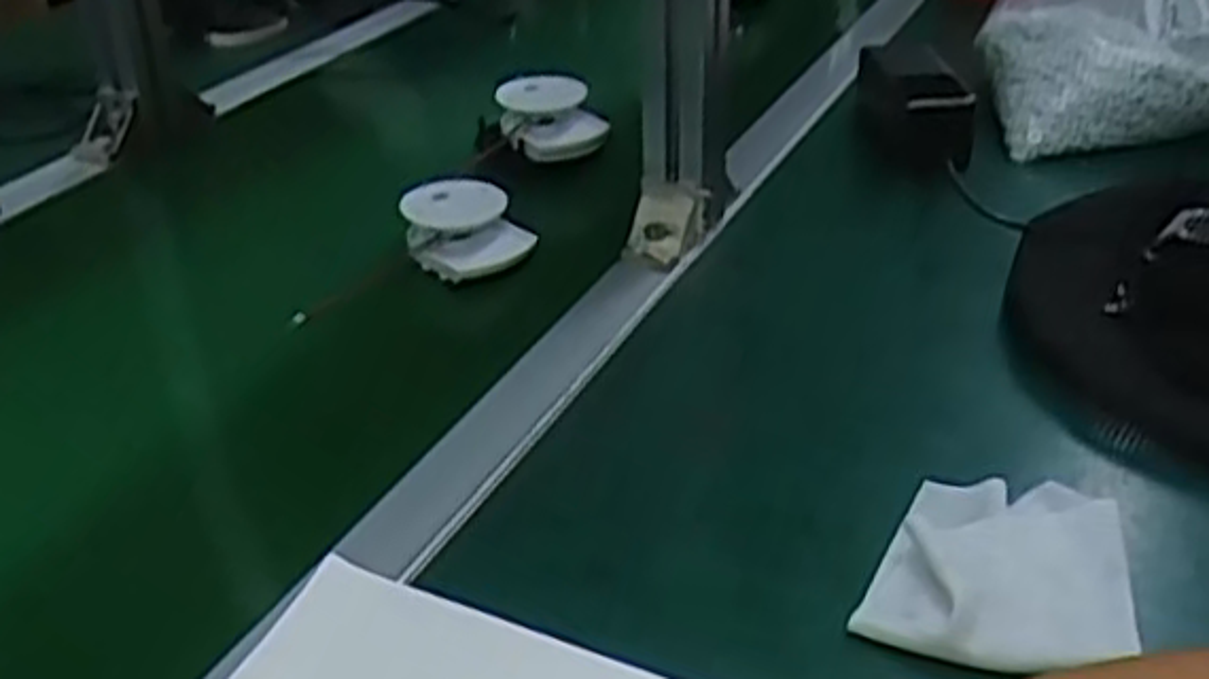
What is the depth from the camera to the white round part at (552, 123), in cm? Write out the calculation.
Edges: (499, 124), (610, 124)
Real size across the line of sight ≈ 8.1 cm
Apparent size = 610 - 499 = 111 px
Focal length ≈ 1250 px
Depth = focal length · real size / apparent size = 1250 · 8.1 / 111 = 91.2 cm
